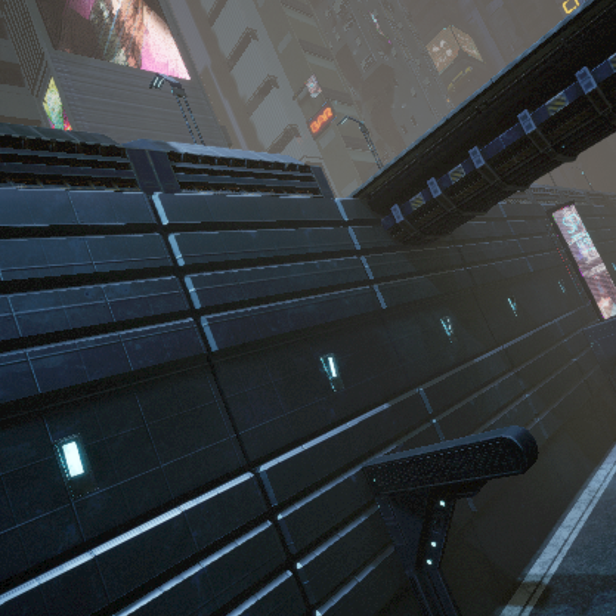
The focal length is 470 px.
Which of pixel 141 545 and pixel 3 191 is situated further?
pixel 3 191

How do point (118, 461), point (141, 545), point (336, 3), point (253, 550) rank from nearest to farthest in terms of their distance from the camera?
point (141, 545)
point (118, 461)
point (253, 550)
point (336, 3)

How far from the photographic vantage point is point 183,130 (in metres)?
27.6

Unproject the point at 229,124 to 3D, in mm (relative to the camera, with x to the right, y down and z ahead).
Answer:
(-9343, -21228, 57171)

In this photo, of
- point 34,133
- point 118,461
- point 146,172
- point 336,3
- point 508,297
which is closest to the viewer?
point 118,461

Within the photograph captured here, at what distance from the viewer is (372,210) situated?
49.8ft

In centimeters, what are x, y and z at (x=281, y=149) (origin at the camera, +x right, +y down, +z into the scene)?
(-301, -1681, 5262)

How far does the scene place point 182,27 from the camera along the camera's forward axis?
198ft

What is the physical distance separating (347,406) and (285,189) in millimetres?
6573

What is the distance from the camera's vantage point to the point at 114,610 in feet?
20.9

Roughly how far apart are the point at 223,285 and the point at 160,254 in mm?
1456

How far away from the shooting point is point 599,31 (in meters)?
10.8

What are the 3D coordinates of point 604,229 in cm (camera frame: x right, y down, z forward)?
(2075, -531, 3499)

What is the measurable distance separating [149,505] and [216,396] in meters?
2.38

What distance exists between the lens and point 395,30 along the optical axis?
65.8m

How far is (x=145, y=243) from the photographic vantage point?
30.1 ft

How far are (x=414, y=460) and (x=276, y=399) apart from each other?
121 inches

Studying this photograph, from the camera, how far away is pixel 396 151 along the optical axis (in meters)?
70.0

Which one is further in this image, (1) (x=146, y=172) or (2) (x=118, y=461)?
(1) (x=146, y=172)

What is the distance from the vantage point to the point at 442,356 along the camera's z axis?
14.9 metres

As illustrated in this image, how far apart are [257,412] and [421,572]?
16.4 ft

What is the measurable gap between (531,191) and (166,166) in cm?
2395

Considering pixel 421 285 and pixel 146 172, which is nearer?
pixel 146 172
